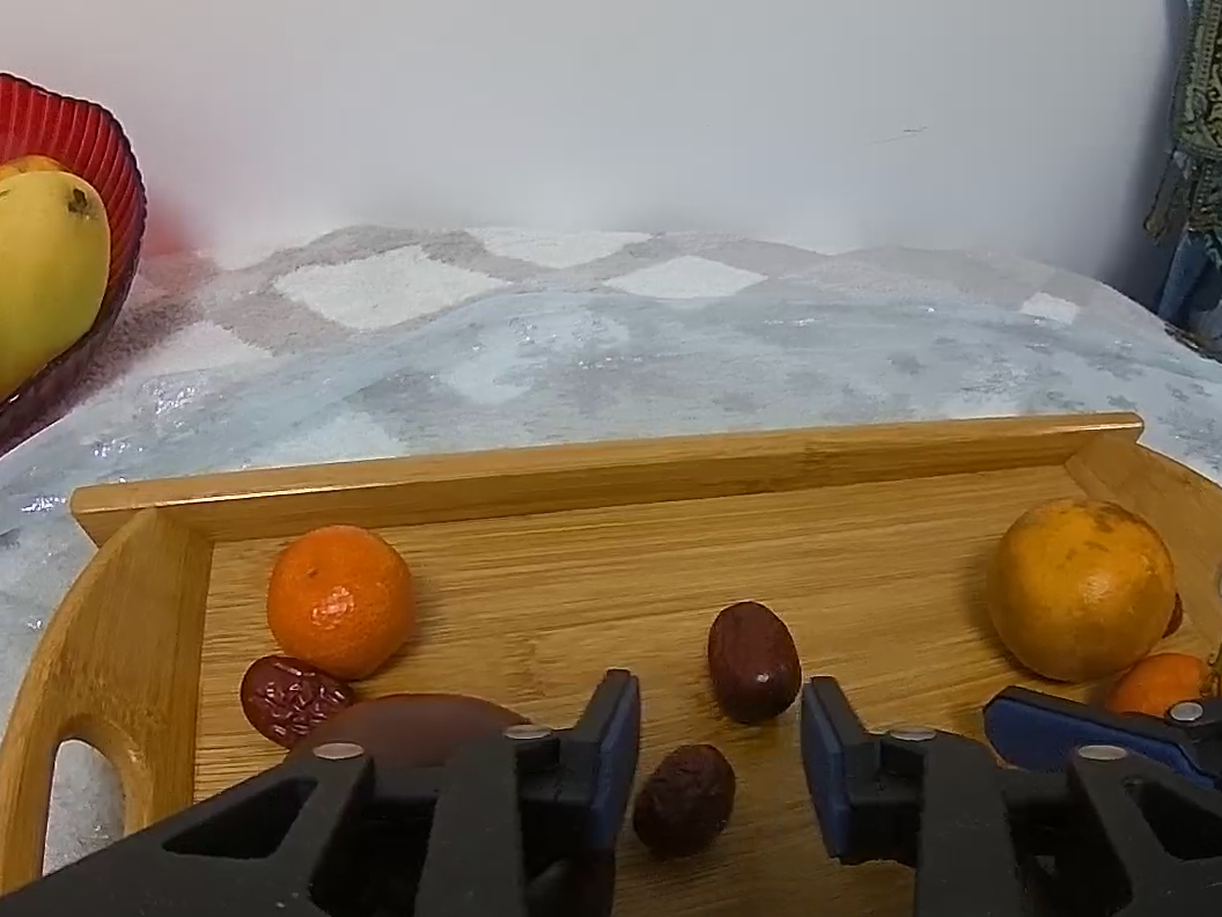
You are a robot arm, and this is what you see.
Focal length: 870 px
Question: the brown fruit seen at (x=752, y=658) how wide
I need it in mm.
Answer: Around 22 millimeters

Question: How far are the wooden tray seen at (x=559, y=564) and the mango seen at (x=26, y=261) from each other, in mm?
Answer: Around 231 millimeters

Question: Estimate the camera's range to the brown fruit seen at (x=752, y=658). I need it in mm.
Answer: Around 201 millimeters

